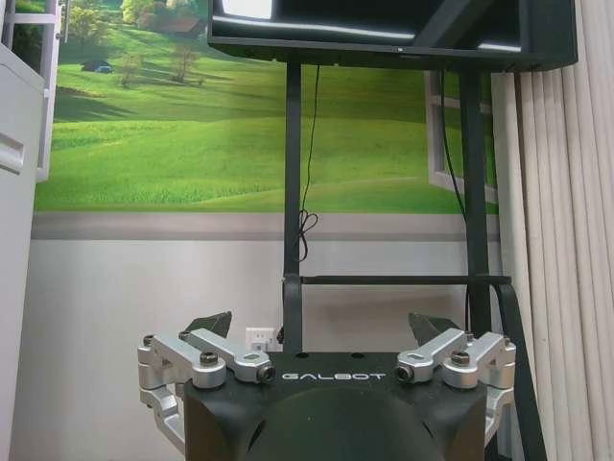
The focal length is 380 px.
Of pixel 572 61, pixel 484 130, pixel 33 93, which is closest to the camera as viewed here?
pixel 33 93

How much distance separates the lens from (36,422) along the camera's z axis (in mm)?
1053

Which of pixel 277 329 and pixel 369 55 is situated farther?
pixel 277 329

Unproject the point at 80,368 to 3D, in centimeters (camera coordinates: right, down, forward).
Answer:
(-64.1, 38.8, 107.3)

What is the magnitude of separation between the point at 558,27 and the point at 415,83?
0.386m

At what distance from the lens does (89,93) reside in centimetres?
115.7

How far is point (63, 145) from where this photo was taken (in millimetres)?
1137

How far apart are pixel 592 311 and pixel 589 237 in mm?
199

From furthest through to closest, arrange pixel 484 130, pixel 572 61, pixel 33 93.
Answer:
1. pixel 484 130
2. pixel 572 61
3. pixel 33 93

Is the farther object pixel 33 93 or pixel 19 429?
pixel 19 429

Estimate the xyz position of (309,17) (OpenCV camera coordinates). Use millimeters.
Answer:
(18, -545, 936)

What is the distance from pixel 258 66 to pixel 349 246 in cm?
63.7

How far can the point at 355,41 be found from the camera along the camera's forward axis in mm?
942

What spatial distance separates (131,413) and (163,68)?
3.425 feet

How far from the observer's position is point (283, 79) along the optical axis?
118.5 centimetres

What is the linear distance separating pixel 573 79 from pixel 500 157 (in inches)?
11.49

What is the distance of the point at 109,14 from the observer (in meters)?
1.188

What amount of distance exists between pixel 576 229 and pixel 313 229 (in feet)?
2.393

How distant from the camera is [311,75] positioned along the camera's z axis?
46.25 inches

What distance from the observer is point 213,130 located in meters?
1.160

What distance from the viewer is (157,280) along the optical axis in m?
1.107

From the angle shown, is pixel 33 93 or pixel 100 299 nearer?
pixel 33 93

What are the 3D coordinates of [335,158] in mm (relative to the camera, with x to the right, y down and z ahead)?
(103, -233, 1161)
